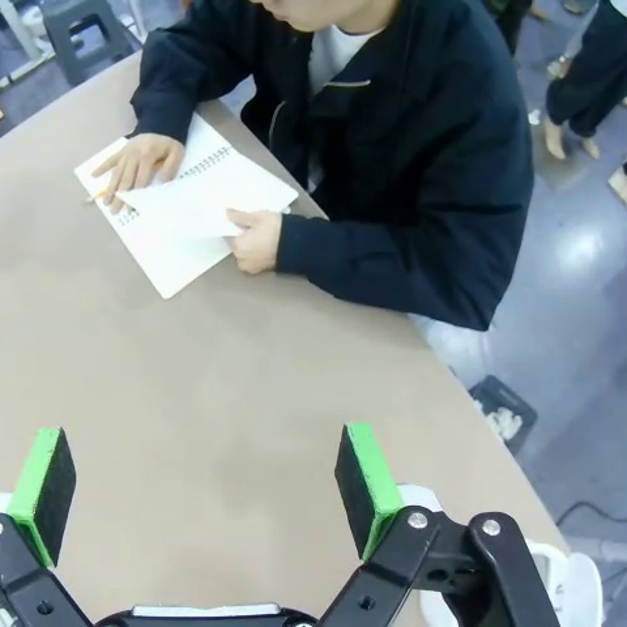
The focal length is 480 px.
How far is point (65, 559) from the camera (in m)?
0.528
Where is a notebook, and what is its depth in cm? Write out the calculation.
Position in the image: (174, 229)
Opposite edges: (127, 248), (247, 158)
Apparent size = sqrt((247 - 127)^2 + (248 - 158)^2) = 150 px
True size: about 21.6 cm
Distance = focal length * true size / apparent size = 480 * 21.6 / 150 = 69.1 cm
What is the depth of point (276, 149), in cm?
69.7
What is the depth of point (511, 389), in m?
1.368
